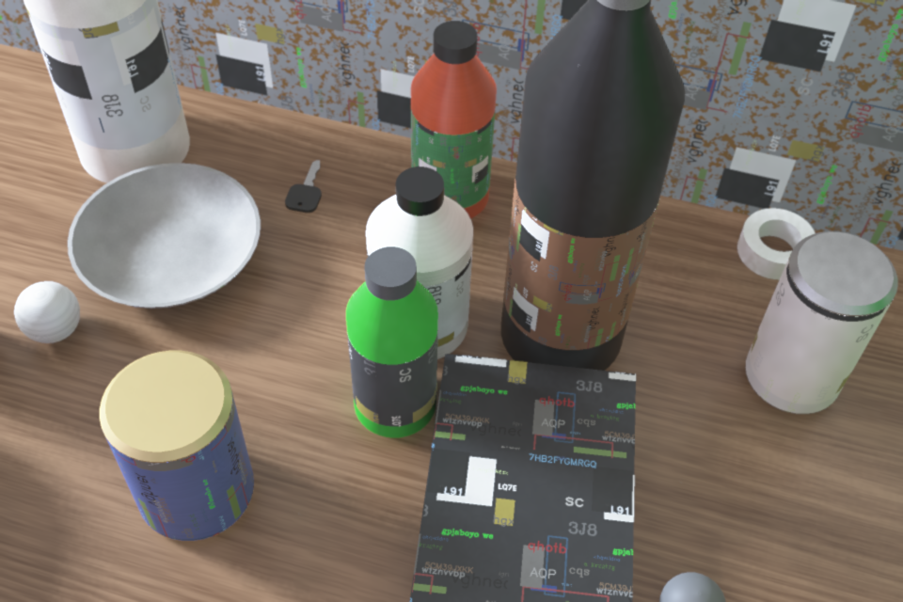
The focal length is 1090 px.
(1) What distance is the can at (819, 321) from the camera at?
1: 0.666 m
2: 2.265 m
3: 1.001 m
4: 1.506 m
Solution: 1
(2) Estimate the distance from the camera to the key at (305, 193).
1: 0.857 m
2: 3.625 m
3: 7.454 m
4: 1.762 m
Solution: 1
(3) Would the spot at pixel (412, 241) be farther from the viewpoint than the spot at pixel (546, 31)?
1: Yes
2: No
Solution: 2
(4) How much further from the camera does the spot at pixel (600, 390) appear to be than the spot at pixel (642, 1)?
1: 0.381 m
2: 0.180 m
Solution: 2
